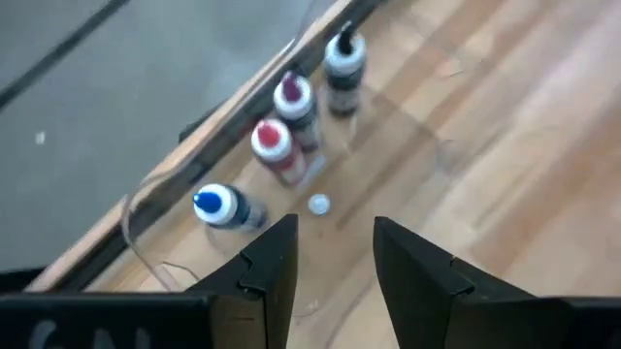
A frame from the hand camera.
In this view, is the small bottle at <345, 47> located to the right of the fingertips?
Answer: Yes
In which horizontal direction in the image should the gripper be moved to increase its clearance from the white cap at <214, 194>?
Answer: Right
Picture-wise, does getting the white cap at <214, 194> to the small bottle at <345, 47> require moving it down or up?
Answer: Up
